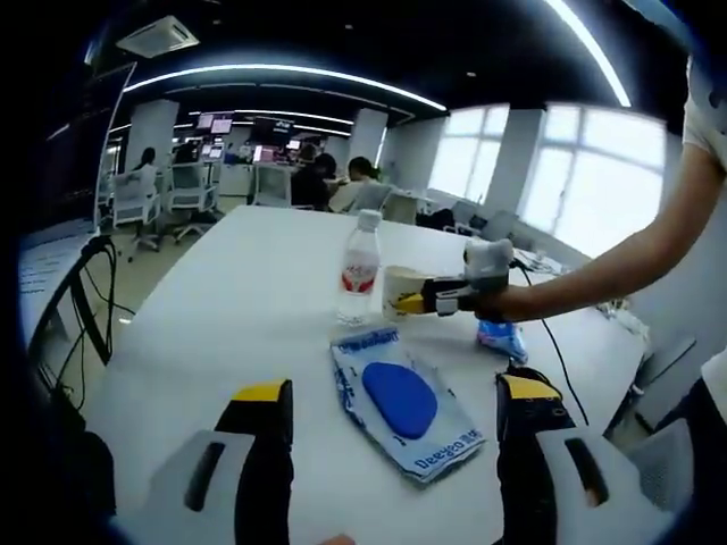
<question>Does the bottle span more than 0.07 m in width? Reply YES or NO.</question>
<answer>NO</answer>
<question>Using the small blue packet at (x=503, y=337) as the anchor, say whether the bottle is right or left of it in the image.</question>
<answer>left</answer>
